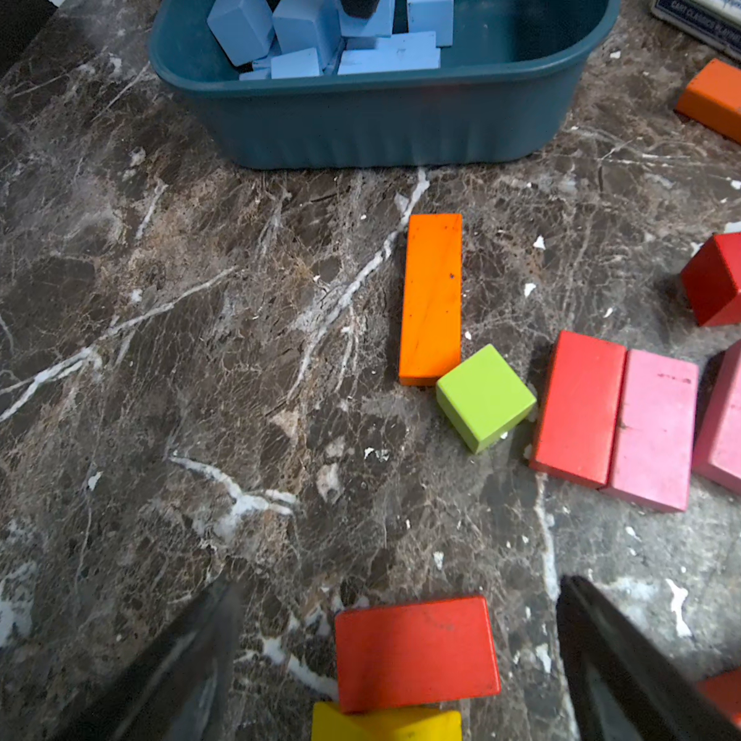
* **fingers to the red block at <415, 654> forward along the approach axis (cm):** 3.0
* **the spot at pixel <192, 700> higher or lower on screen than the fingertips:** lower
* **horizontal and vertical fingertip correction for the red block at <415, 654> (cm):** right 0.9, then down 7.4
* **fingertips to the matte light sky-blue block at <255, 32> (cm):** left 8.9, then up 14.4, then forward 27.2
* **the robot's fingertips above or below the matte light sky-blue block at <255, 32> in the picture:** below
